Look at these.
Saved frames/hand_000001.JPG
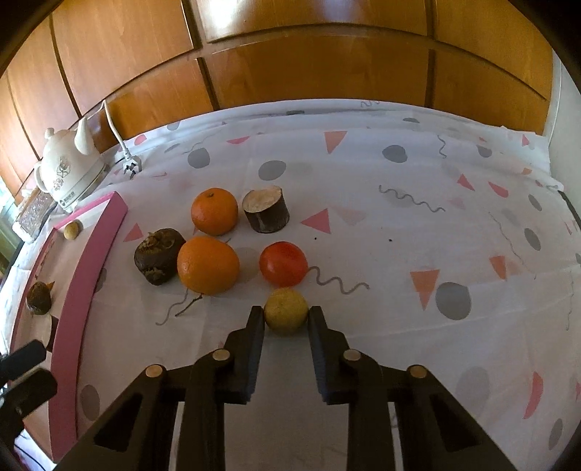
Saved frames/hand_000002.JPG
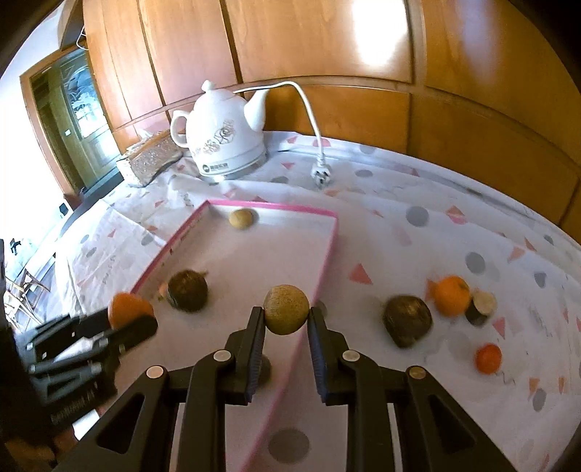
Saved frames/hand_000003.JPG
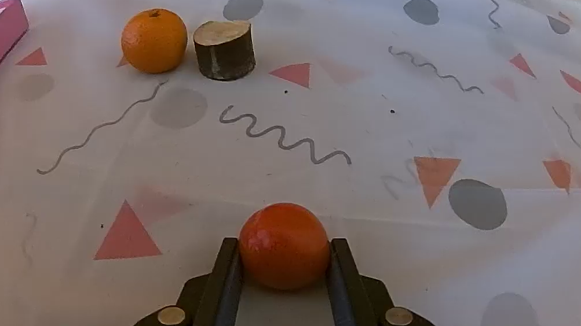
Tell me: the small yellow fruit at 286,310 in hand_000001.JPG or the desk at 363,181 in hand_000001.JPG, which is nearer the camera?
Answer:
The small yellow fruit.
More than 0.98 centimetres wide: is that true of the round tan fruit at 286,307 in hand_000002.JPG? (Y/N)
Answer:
Y.
